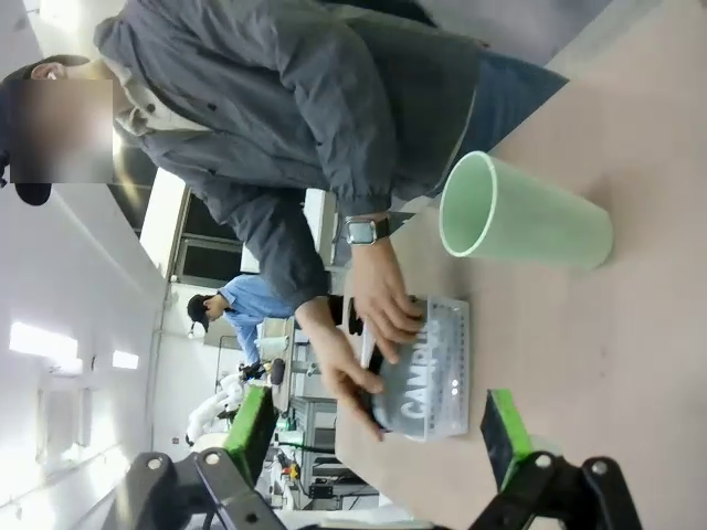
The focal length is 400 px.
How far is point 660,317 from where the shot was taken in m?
0.274

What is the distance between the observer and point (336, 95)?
1.521 ft

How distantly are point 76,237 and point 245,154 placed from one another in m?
3.847

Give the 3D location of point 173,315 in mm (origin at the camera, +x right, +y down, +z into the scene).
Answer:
(-2533, 548, 5550)

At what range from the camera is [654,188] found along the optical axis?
28.1 centimetres

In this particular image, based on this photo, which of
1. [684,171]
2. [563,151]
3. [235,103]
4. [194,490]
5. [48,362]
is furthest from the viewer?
[48,362]

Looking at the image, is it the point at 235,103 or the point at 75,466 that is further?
the point at 75,466

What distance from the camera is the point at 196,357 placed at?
18.194 feet

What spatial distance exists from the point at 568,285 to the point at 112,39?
0.740 meters

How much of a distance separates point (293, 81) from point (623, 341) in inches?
18.99

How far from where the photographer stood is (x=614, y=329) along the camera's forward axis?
13.05 inches

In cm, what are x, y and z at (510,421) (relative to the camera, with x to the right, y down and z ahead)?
(5.0, 4.3, 11.0)

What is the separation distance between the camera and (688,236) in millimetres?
243

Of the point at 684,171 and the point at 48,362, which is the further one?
the point at 48,362

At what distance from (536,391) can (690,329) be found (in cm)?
24.0

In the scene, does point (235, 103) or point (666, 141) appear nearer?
point (666, 141)

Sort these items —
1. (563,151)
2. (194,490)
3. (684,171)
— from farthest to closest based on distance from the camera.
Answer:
(563,151)
(684,171)
(194,490)

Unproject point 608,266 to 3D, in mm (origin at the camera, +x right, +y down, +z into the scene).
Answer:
(262, -11, 345)

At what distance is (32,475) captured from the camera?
2664mm

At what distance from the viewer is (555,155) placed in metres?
0.435

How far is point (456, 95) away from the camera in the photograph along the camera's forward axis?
56.9 cm

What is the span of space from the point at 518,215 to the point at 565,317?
0.654ft

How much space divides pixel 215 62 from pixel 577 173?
19.58 inches
